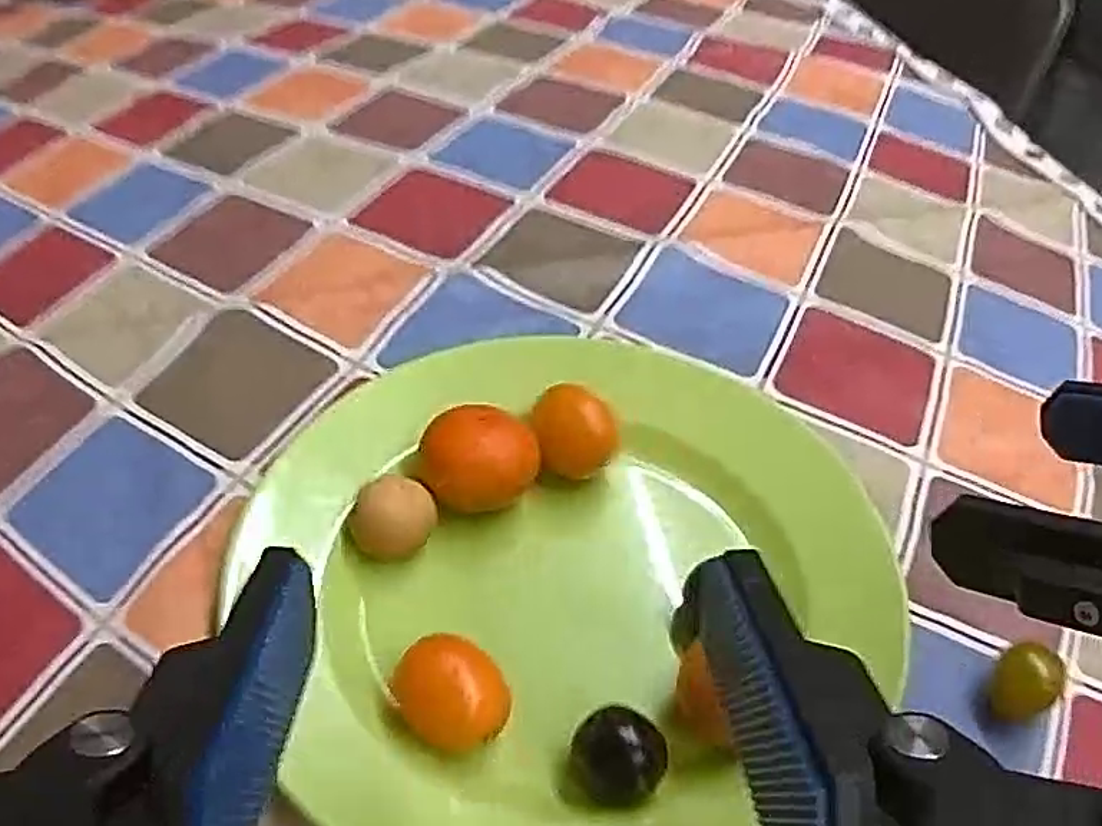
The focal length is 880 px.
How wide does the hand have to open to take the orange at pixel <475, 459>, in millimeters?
42

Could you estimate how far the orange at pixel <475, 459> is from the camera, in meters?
0.289

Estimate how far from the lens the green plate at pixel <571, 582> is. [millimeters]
287

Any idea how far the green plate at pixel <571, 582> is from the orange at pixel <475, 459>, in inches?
2.1

